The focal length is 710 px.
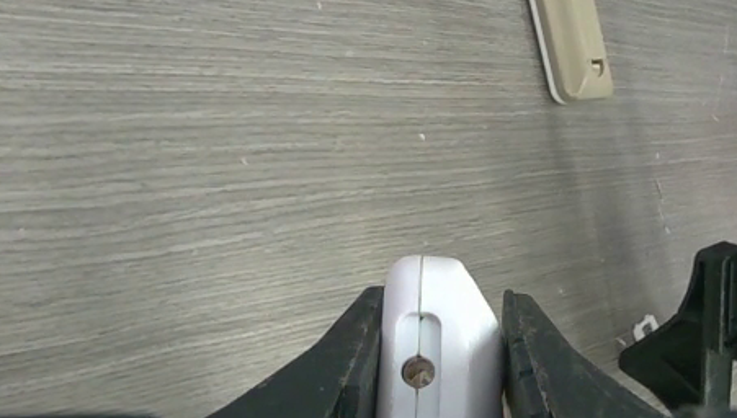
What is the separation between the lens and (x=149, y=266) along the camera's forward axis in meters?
0.27

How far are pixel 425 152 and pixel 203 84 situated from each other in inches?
4.45

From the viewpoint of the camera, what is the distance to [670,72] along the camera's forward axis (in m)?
0.50

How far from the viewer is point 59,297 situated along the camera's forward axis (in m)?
0.25

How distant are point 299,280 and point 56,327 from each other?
9.2 centimetres

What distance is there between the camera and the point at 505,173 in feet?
1.25

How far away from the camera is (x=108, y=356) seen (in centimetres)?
25.6

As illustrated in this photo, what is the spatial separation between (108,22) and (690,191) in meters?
0.40

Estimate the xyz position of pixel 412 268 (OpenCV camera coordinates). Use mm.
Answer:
(8, 10, 122)

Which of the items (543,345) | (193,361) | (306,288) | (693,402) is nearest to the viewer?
(543,345)

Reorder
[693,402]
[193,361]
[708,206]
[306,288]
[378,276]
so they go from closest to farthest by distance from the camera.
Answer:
[193,361], [306,288], [378,276], [693,402], [708,206]

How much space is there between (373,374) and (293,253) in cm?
19.9

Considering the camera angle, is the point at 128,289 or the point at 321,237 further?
the point at 321,237

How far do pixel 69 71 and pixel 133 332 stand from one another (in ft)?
0.31

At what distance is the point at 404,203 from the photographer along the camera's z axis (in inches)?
13.33

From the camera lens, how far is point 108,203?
0.26 meters

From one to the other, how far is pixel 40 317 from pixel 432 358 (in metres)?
0.18

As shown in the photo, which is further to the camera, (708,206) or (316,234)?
(708,206)

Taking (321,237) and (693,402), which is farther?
(693,402)

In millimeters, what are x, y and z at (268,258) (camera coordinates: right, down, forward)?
(-40, 20, 295)

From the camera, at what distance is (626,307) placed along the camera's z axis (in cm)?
42.4

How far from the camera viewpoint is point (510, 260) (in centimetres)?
37.2

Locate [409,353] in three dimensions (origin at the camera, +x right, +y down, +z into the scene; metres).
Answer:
(0.007, 0.023, 0.111)
